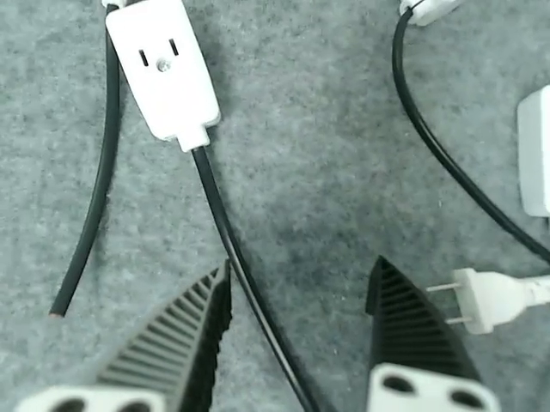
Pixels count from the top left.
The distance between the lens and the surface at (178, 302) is 4.0 inches.
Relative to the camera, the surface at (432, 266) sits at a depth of 6.2 inches.
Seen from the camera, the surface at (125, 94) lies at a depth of 6.7 inches.
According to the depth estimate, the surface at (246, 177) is 6.4 inches from the camera.
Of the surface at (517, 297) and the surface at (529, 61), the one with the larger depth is the surface at (529, 61).
